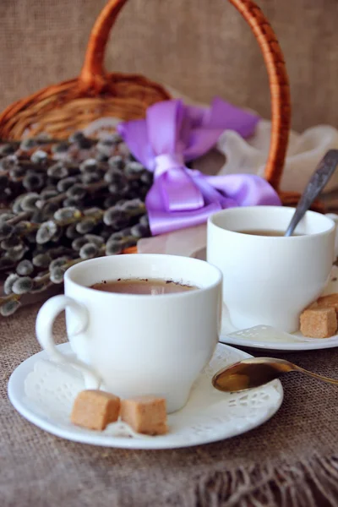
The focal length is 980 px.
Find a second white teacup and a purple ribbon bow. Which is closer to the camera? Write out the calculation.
Second white teacup: at (138, 325), depth: about 50.9 cm
Purple ribbon bow: at (183, 145), depth: about 88.4 cm
Comparison: 50.9 < 88.4
Closer to the camera: second white teacup
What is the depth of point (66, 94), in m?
0.884
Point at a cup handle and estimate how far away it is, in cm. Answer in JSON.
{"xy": [49, 339], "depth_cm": 51.4}
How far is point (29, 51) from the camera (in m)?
1.065
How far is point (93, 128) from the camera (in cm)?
90.1
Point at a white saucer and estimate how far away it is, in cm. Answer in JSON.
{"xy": [186, 424], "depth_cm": 51.7}
